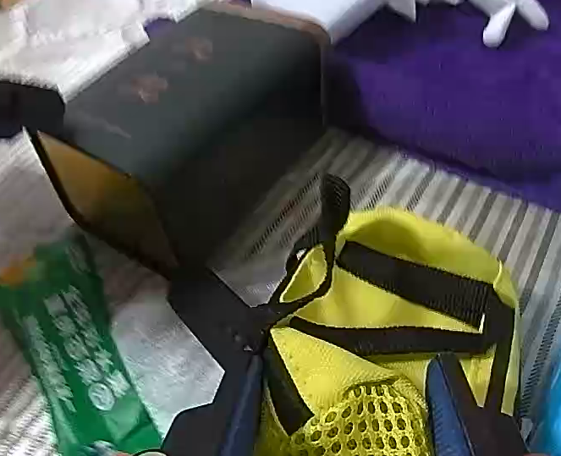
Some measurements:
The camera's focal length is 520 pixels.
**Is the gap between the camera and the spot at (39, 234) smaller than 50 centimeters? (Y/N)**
Y

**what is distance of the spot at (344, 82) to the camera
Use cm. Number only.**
24.3

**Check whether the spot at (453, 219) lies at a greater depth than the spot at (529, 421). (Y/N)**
Y

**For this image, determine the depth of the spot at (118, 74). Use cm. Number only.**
21.2

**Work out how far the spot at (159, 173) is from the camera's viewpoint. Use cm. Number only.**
17.3

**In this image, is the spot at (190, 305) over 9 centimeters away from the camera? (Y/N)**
Y

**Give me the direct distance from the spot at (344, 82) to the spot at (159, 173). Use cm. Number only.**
11.2

